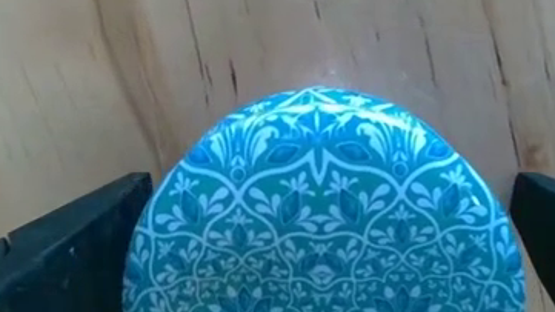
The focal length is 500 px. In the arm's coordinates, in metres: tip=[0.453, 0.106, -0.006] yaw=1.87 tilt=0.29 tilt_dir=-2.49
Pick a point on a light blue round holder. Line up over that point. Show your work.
Light blue round holder: pixel (325, 243)
Spot straight below the gripper: (344, 190)
Error right in the image ~ -0.003 m
Error up in the image ~ 0.001 m
Image right, in the arm's axes = (cos(yaw), sin(yaw)) = (cos(1.87), sin(1.87)) = (-0.295, 0.956)
Image up, in the arm's axes = (-sin(yaw), cos(yaw)) = (-0.956, -0.295)
Move = error right * image right + error up * image up = -0.003 * (-0.295, 0.956) + 0.001 * (-0.956, -0.295) = (0.000, -0.003) m
Goal = tip + move = (0.453, 0.106) + (0.000, -0.003) = (0.453, 0.103) m
Distance to move = sqrt(0.000**2 + (-0.003)**2) = 0.003 m
Lined up to begin with (within 0.02 m)? 0.003 < 0.02, so yes
